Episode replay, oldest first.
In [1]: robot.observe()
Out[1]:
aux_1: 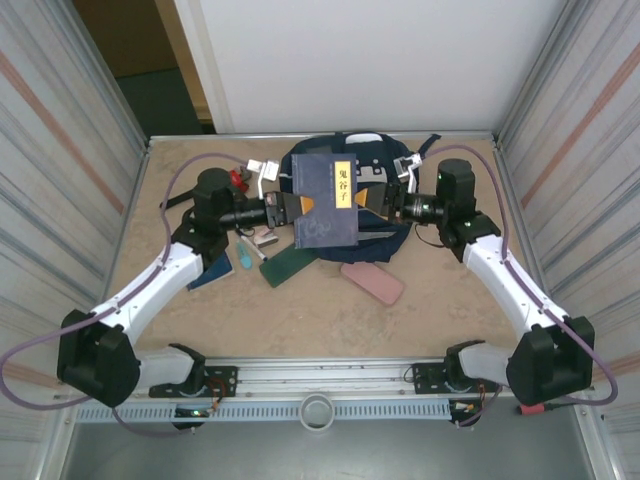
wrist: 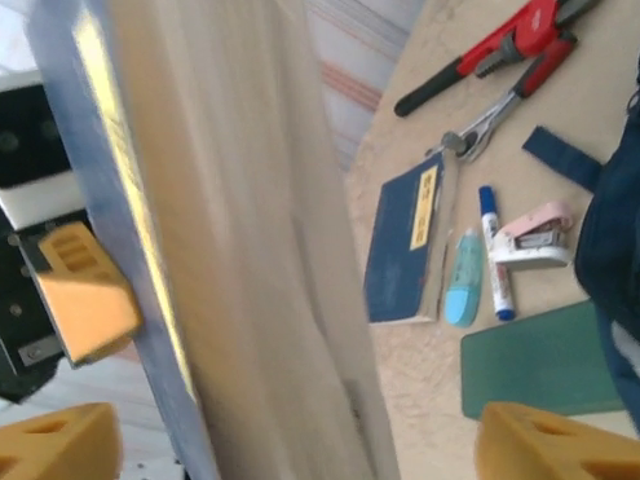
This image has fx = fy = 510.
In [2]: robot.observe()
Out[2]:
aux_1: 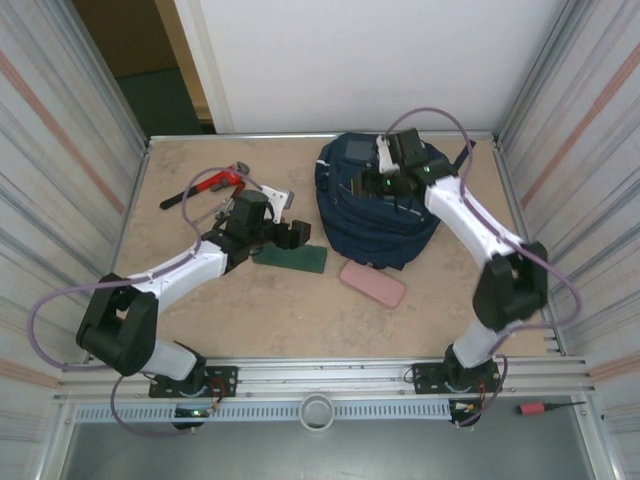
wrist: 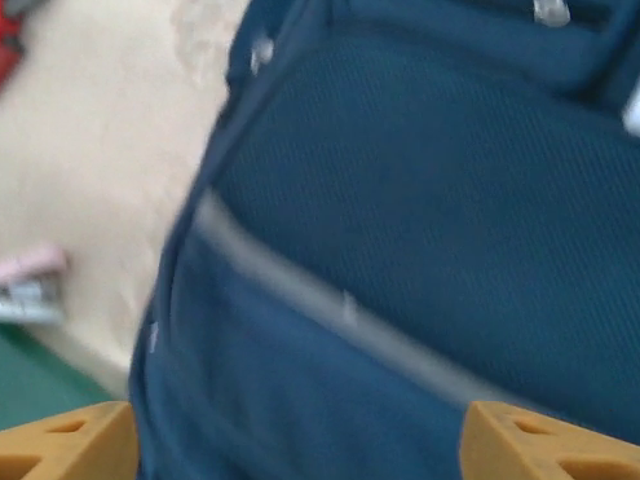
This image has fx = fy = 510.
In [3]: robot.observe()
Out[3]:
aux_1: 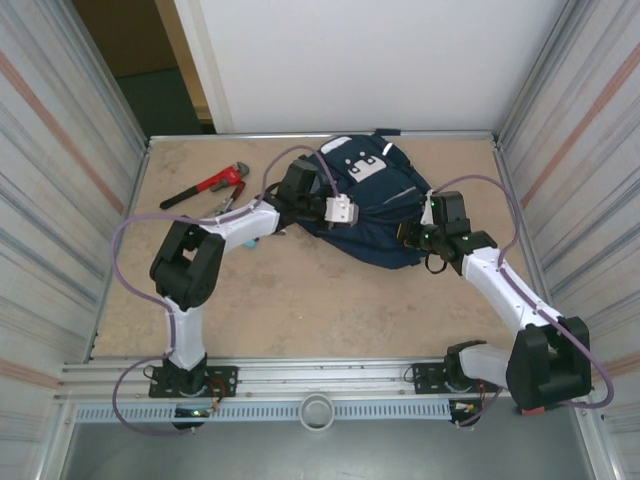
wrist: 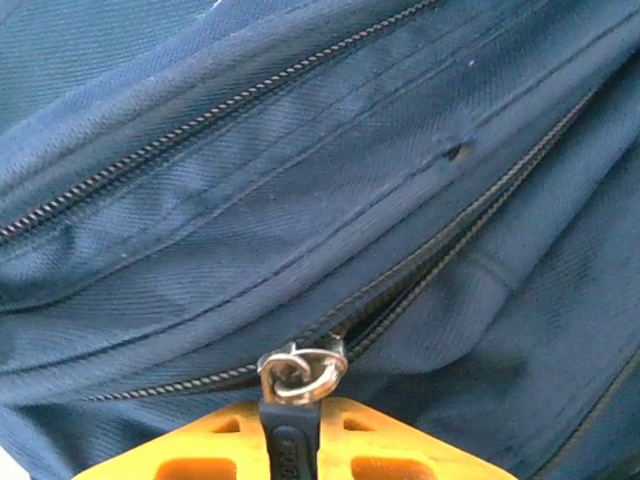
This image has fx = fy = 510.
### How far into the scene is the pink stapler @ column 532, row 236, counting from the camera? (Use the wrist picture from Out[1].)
approximately 40.8 cm

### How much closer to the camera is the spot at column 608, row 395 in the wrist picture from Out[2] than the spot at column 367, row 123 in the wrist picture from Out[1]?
64.0 cm

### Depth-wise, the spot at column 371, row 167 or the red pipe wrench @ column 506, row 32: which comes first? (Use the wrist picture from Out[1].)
the red pipe wrench @ column 506, row 32

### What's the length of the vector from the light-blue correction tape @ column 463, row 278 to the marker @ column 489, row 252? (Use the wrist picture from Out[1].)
approximately 4.0 cm

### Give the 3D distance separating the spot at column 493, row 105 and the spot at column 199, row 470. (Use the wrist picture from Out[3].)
approximately 10.8 cm

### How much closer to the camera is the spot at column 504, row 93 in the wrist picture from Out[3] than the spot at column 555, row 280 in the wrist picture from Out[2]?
6.2 cm

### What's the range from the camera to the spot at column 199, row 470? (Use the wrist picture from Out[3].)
approximately 7.2 cm

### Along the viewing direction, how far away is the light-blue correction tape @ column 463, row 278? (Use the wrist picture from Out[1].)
approximately 46.7 cm

